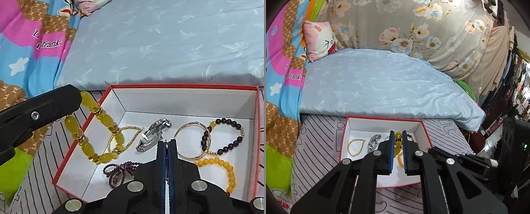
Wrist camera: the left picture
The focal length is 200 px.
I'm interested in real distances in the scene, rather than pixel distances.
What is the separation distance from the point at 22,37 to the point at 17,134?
1.944 feet

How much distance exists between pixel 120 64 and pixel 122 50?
58mm

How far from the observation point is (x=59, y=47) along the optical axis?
1.795 feet

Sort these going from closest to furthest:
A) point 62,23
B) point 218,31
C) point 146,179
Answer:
point 146,179 < point 218,31 < point 62,23

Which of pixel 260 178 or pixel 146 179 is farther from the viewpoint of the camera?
pixel 260 178

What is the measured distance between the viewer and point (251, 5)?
1.316 ft

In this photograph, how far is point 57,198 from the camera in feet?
0.947

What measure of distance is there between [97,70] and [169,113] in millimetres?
201

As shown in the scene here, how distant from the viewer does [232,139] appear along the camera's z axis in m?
0.241

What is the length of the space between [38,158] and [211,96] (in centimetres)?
34.6

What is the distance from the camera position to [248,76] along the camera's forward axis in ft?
0.872

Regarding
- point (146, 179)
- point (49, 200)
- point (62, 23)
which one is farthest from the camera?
point (62, 23)

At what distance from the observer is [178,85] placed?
26.5 cm

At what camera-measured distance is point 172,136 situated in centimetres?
28.8

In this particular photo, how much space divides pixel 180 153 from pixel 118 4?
0.701 m

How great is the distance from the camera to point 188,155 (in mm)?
255

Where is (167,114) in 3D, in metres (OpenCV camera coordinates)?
(0.058, 0.012, 0.317)

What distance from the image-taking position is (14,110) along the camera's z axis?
91 millimetres

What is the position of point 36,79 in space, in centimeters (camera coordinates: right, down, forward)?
(-26.5, -7.0, 49.4)

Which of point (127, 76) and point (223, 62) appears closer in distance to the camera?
point (223, 62)

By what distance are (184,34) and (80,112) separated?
28.2 centimetres

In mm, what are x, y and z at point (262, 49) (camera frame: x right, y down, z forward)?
(223, -100, 279)

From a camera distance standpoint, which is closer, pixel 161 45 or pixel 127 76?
pixel 127 76
